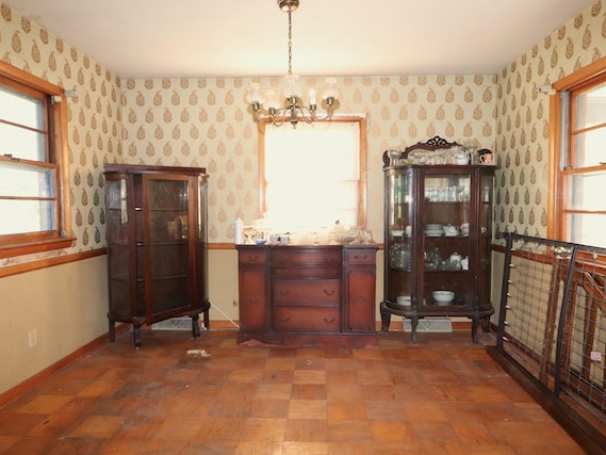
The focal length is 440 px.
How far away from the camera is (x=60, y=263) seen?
3602 millimetres

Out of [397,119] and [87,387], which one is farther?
[397,119]

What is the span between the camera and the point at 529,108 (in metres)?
3.89

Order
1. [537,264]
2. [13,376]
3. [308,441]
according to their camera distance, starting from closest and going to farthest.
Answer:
[308,441], [13,376], [537,264]

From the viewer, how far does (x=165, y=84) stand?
4.73 metres

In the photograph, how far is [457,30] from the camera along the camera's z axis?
3448 millimetres

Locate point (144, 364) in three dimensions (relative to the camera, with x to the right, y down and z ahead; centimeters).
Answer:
(-132, 114, 368)

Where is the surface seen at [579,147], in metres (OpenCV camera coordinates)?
(2.13, -0.62, 3.37)

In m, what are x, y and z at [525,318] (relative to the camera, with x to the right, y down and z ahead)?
(1.97, 0.80, 3.87)

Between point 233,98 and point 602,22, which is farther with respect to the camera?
point 233,98

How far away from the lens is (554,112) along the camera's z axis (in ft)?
11.4

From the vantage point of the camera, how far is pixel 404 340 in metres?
4.30

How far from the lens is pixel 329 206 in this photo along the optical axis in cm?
472

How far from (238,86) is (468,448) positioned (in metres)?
3.88

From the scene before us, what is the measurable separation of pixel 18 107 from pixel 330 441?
318 centimetres

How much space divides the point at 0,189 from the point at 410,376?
326cm

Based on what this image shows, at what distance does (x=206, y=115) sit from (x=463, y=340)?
350 centimetres

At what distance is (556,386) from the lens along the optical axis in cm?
285

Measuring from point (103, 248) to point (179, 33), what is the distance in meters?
2.12

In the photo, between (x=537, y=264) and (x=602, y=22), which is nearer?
(x=602, y=22)

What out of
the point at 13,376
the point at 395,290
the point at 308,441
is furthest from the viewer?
the point at 395,290

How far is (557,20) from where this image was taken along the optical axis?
10.7 feet

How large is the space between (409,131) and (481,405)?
2.80 m
